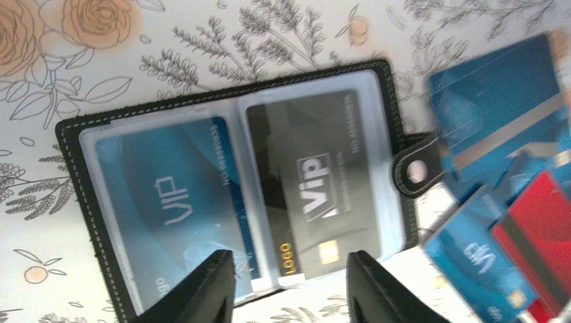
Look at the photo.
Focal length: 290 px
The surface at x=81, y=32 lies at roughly 0.123 m from the camera.
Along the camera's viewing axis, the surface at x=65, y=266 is 0.129 m out.
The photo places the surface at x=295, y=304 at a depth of 0.154 m.
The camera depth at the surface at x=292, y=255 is 0.139 m.
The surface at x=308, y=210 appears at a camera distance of 0.138 m.
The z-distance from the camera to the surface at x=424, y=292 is 0.171 m.
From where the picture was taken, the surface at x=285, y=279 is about 0.141 m away.
